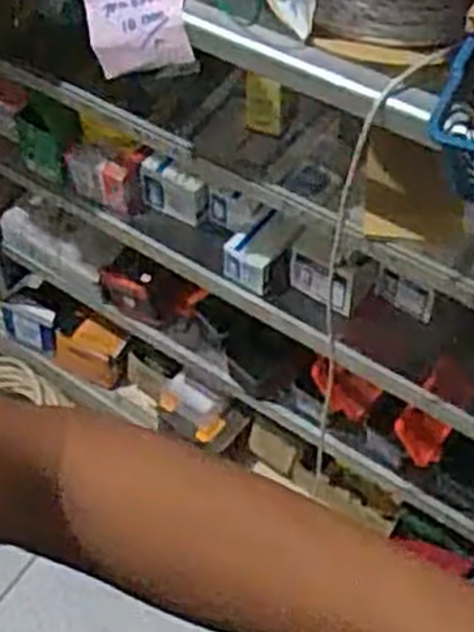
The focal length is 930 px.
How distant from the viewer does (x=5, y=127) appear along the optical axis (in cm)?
132.6

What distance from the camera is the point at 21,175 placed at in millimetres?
1371

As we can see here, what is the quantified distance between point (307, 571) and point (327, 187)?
3.016 ft

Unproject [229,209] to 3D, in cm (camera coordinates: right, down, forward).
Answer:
(-1.0, -14.4, 123.9)

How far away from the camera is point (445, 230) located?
1.029m

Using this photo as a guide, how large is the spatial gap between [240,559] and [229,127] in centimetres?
91.8

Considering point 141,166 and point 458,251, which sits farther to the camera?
point 141,166

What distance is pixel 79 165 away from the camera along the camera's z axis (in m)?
1.272

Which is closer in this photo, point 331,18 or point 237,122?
point 331,18

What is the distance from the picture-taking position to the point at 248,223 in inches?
48.61

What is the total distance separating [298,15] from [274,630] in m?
0.587

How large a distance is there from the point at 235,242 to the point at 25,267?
0.495m

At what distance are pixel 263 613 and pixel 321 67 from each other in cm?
53.3

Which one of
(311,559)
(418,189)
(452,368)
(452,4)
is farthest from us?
(452,368)

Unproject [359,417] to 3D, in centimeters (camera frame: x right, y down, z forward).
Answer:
(16.7, 13.4, 129.0)

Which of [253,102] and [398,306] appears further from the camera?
[398,306]

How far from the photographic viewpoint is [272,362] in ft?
4.378

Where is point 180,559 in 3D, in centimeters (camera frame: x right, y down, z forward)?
(-2.4, 10.2, 41.3)

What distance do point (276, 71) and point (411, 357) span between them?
507mm

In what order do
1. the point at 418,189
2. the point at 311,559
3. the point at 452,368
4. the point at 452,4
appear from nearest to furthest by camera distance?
the point at 311,559, the point at 452,4, the point at 418,189, the point at 452,368

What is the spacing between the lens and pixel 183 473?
1.399 ft

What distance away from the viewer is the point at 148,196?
128.2 cm

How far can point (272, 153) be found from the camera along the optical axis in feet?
4.216
